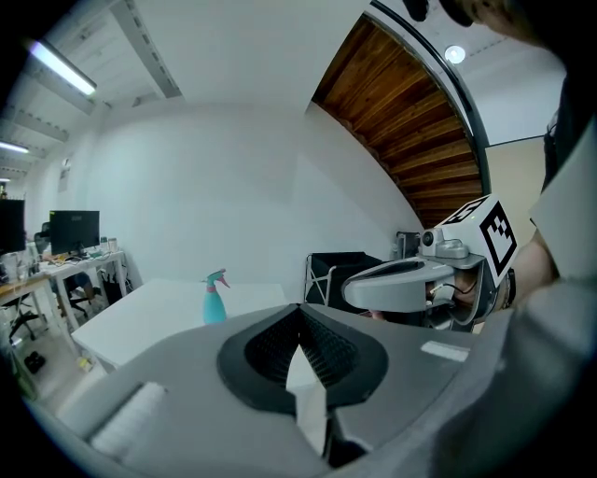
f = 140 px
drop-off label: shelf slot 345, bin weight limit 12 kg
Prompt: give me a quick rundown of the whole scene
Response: A wrist-style fisheye view of an office or workshop with white walls, with grey gripper parts filling the bottom of the frame. A white table holds a teal spray bottle, and desks with monitors are off to the left. On the right there's a wooden staircase underside overhead and someone's arm by a second device with a marker cube on it.

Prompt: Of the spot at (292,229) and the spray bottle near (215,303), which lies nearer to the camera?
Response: spray bottle near (215,303)

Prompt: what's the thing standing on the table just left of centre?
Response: It's a teal spray bottle with a pinkish trigger.

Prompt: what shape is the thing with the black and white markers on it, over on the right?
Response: a cube

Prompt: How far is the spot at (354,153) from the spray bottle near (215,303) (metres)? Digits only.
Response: 2.09

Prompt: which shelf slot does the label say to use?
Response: slot 345

